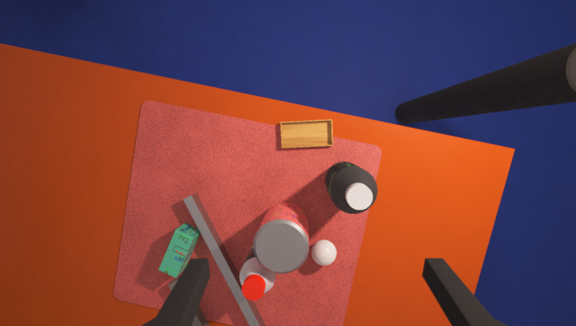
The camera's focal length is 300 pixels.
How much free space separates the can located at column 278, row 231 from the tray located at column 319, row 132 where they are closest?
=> 89 millimetres.
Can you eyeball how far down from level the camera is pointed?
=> 84 deg.
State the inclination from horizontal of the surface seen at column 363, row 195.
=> 0 deg.
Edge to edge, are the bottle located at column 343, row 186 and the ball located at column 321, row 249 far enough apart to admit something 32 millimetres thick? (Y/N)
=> Y.
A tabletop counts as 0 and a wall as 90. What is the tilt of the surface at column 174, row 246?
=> 0 deg.
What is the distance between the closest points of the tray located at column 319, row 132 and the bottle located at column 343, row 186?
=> 29 millimetres.
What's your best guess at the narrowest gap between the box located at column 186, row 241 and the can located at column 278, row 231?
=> 106 millimetres.
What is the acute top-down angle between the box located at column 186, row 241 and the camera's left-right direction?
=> 66 deg.
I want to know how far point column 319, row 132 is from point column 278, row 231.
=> 178 millimetres.
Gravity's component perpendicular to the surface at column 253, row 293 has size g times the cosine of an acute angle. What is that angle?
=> 0 deg.
